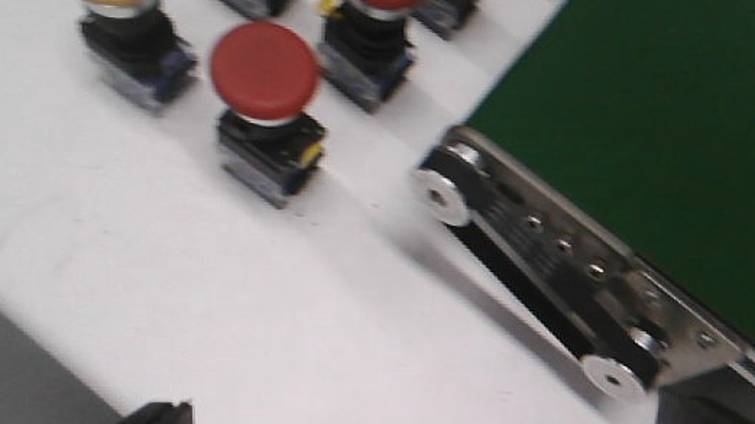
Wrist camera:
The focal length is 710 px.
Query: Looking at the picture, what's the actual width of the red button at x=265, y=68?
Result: ~1.4 inches
